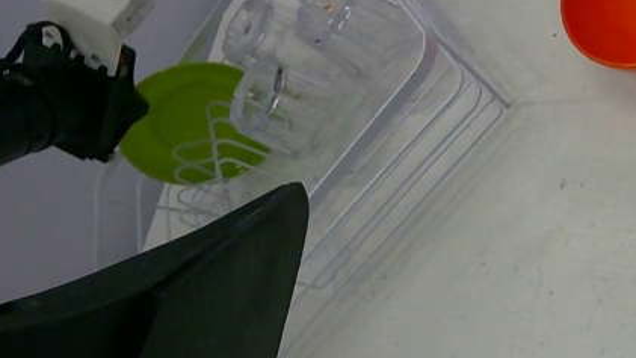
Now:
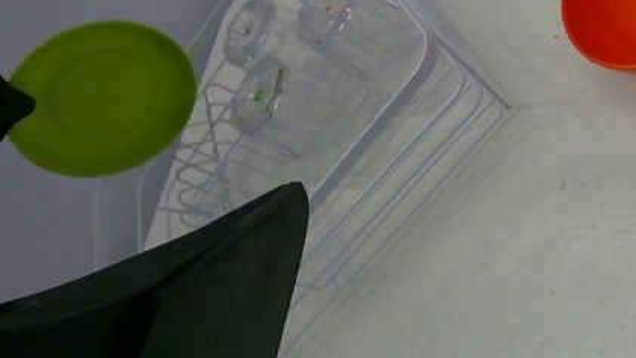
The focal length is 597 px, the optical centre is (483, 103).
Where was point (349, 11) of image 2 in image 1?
[348, 10]
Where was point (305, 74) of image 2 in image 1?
[304, 73]
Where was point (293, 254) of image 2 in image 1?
on the gripper
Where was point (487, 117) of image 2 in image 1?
[486, 115]
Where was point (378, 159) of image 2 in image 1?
[377, 158]
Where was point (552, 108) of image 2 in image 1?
[551, 106]
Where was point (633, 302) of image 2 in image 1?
[633, 301]
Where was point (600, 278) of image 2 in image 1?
[600, 277]
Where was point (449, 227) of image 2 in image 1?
[448, 226]
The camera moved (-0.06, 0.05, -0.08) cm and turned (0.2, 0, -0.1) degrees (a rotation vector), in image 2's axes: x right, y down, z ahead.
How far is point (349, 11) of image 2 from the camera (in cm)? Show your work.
Match in image 1: (348, 10)
Lens distortion: small
Corrected for the turn = (348, 10) rotated by (-0.2, 0, 0.1) degrees = (348, 12)
Disparity in x = 348 - 349 = -1 px, too small to triangulate
Estimated depth ≈ 42.5 cm
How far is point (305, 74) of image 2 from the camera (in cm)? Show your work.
Match in image 1: (304, 73)
Lens distortion: small
Corrected for the turn = (304, 73) rotated by (-0.2, 0, 0.1) degrees = (304, 75)
Disparity in x = 304 - 305 = -1 px, too small to triangulate
Estimated depth ≈ 46.0 cm
